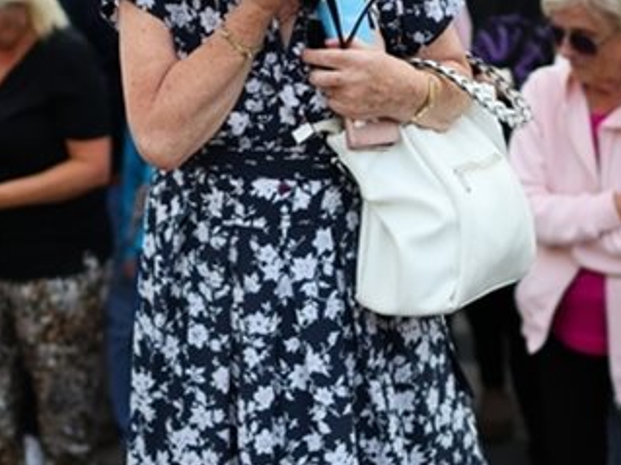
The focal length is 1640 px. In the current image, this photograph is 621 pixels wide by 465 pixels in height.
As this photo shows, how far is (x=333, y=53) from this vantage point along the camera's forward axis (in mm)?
2743

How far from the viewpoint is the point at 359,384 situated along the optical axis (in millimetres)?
2897

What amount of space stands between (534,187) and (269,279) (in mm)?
1737

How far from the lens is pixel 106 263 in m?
5.47

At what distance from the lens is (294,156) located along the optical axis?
2.86 metres

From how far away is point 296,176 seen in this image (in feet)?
9.38

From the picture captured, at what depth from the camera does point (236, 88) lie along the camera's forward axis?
2.72m

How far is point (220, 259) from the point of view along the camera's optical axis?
113 inches

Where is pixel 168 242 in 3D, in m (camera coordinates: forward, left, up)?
(2.94, 0.26, -0.02)

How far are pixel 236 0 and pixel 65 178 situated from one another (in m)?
2.48

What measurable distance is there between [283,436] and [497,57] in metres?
2.91

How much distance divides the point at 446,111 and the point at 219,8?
439mm

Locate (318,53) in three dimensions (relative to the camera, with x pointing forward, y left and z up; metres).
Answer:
(2.75, -0.01, 0.30)

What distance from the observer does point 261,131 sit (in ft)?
9.34

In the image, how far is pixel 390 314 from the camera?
281 centimetres

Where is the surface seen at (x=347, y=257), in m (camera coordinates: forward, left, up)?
(2.88, -0.06, -0.04)

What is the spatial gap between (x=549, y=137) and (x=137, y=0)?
186cm
